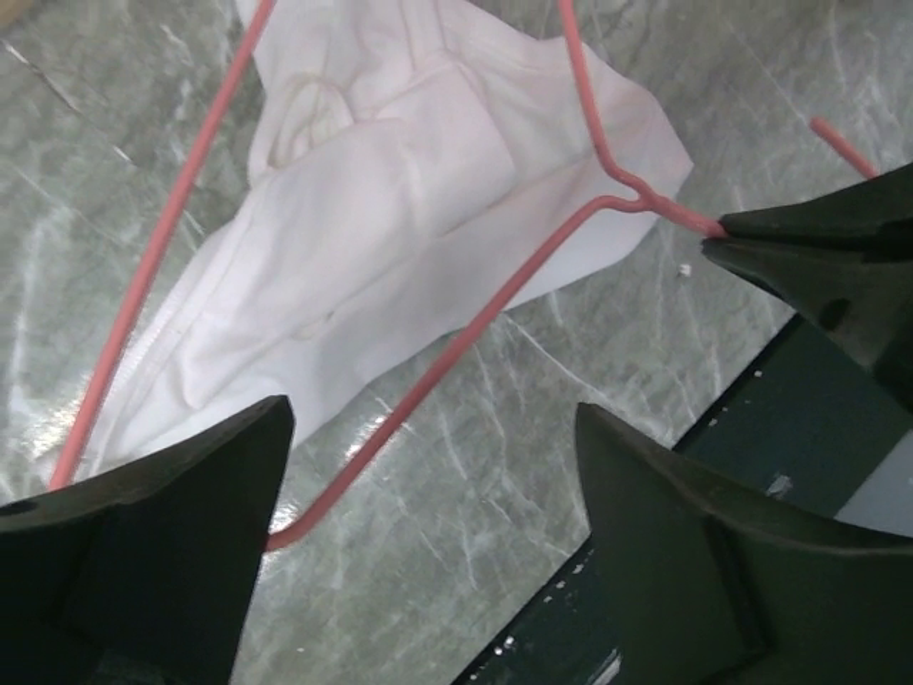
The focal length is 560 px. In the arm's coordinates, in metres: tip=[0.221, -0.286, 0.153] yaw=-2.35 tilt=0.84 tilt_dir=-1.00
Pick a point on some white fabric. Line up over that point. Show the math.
White fabric: at (420, 150)
Where the gripper would land: (380, 363)
Error right in the image ≈ 0.015 m
Error up in the image ≈ 0.099 m
Image right, in the arm's axes = (cos(yaw), sin(yaw)) = (cos(-2.35), sin(-2.35)) = (-0.703, -0.711)
Image up, in the arm's axes = (-sin(yaw), cos(yaw)) = (0.711, -0.703)
Move = error right × image right + error up × image up = 0.015 × (-0.703, -0.711) + 0.099 × (0.711, -0.703) = (0.060, -0.080) m
Target = tip + move = (0.221, -0.286) + (0.060, -0.080) = (0.281, -0.366) m
Distance to move = √(0.060² + (-0.080)²) = 0.100 m
Lined up before moving (within 0.02 m)? 0.100 ≥ 0.02, so no
